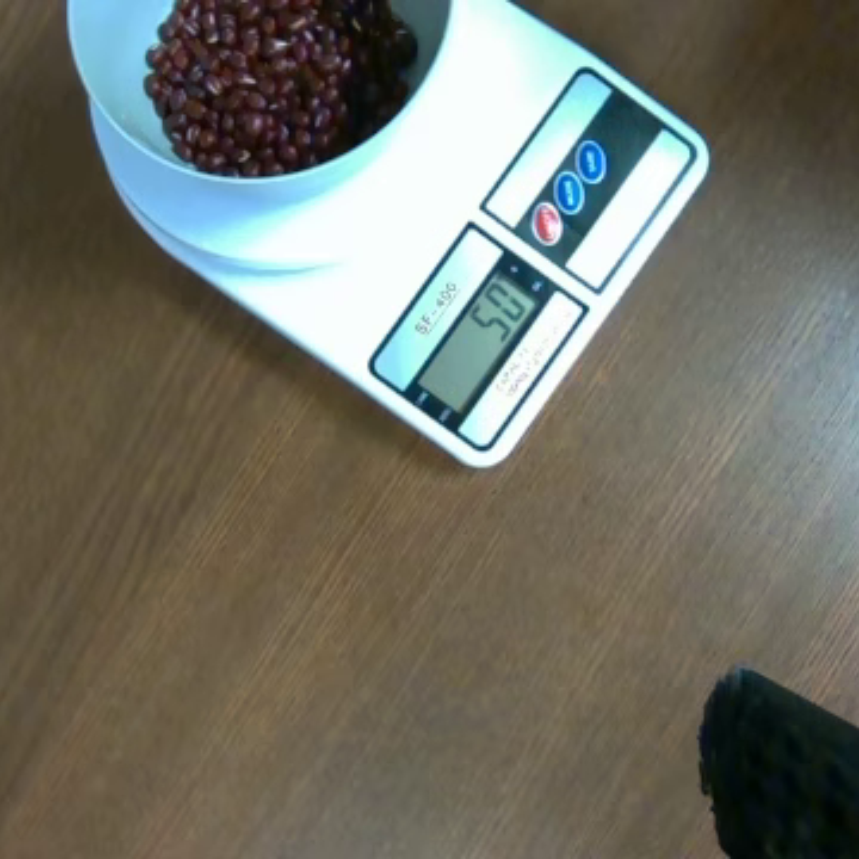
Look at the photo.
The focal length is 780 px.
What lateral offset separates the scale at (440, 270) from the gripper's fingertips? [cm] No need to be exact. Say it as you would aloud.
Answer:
three centimetres right
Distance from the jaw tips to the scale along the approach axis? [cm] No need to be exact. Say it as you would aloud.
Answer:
twenty-two centimetres
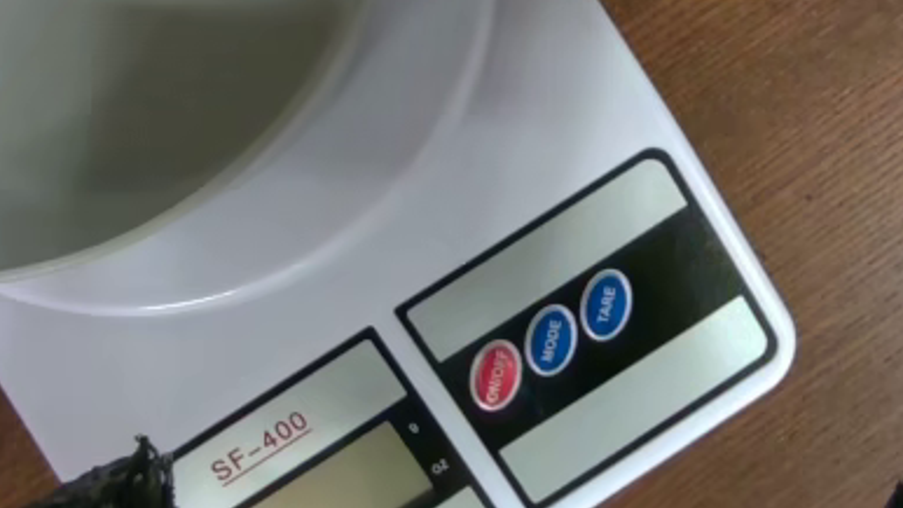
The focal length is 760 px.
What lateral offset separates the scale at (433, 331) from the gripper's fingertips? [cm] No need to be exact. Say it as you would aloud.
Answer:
two centimetres left
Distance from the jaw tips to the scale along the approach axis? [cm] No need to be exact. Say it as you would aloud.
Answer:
seven centimetres
